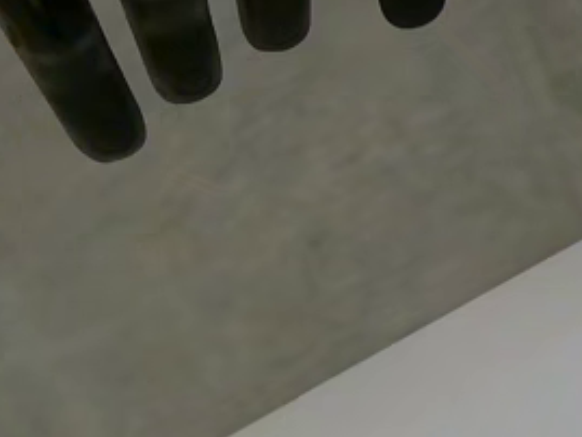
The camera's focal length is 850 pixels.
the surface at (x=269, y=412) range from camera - 66.9 cm.
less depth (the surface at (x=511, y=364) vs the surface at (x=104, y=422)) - The surface at (x=511, y=364).
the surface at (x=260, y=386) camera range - 66.9 cm.
